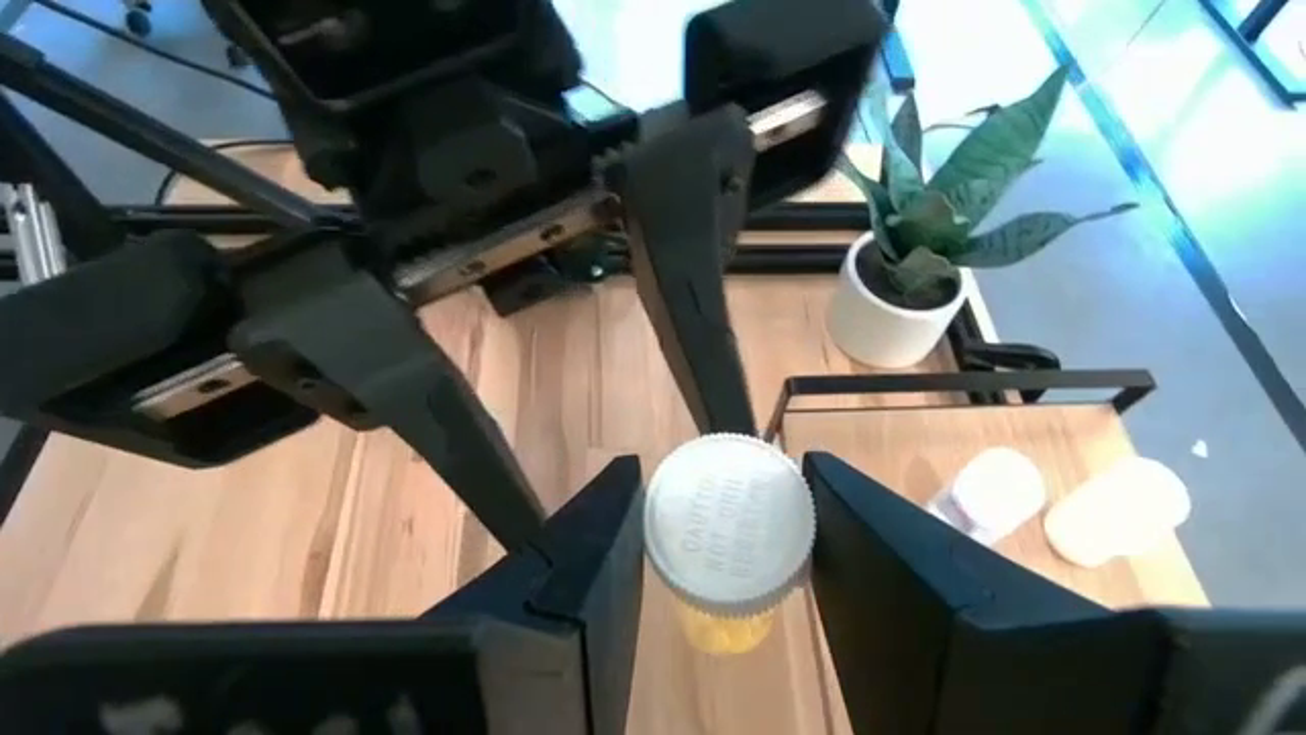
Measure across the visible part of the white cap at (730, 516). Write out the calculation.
True span ≈ 2.6 cm
Opposite edges: (718, 613), (740, 436)
Span in the image = √((740 - 718)² + (613 - 436)²) = 178 px
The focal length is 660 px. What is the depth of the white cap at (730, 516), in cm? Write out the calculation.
Depth = focal length × true span / span in the image = 660 × 2.6 / 178 = 9.6 cm
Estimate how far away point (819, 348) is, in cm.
57.7
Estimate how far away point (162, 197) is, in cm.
62.0
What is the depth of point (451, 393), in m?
0.12
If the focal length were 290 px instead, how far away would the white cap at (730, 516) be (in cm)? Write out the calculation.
Depth = focal length × true span / span in the image = 290 × 2.6 / 178 = 4.2 cm
